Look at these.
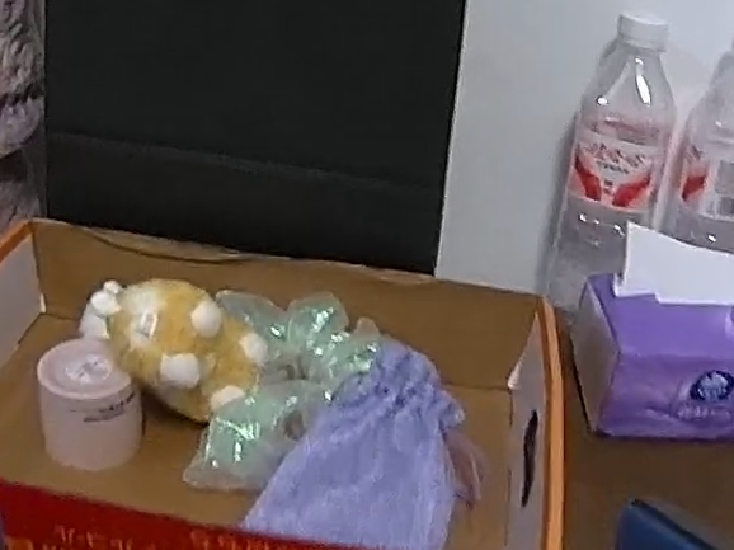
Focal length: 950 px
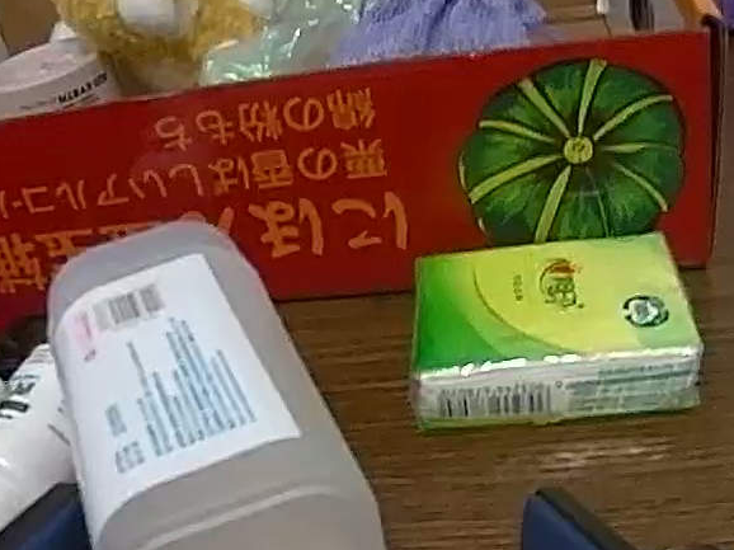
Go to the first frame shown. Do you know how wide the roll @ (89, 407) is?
roughly 54mm

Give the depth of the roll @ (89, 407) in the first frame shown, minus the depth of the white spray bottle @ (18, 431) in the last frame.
269mm

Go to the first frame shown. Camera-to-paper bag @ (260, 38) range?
roughly 527mm

